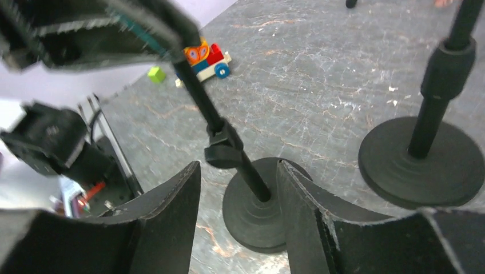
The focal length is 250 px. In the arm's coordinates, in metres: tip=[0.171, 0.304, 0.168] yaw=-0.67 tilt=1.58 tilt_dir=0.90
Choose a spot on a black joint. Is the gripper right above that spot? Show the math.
Black joint: pixel (450, 63)
Where the gripper would land: (294, 240)
Offset right in the picture ≈ 0.138 m
Offset up in the picture ≈ 0.052 m
Picture right, in the arm's axes = (cos(yaw), sin(yaw)) = (cos(-0.67), sin(-0.67)) = (0.784, -0.621)
Picture up, in the arm's axes = (-sin(yaw), cos(yaw)) = (0.621, 0.784)
Move = offset right × picture right + offset up × picture up = 0.138 × (0.784, -0.621) + 0.052 × (0.621, 0.784) = (0.140, -0.045) m
Goal = tip + move = (0.171, 0.304) + (0.140, -0.045) = (0.311, 0.259) m
Length of the move = √(0.140² + (-0.045)²) = 0.147 m
Lined up (within 0.02 m)? 0.147 ≥ 0.02, so no
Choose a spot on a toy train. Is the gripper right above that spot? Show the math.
Toy train: pixel (207, 60)
Where the gripper would land: (294, 240)
Offset right in the picture ≈ -0.107 m
Offset up in the picture ≈ 0.322 m
Picture right, in the arm's axes = (cos(yaw), sin(yaw)) = (cos(-0.67), sin(-0.67)) = (0.784, -0.621)
Picture up, in the arm's axes = (-sin(yaw), cos(yaw)) = (0.621, 0.784)
Move = offset right × picture right + offset up × picture up = -0.107 × (0.784, -0.621) + 0.322 × (0.621, 0.784) = (0.116, 0.319) m
Goal = tip + move = (0.171, 0.304) + (0.116, 0.319) = (0.287, 0.623) m
Length of the move = √(0.116² + 0.319²) = 0.339 m
Lined up (within 0.02 m)? 0.339 ≥ 0.02, so no
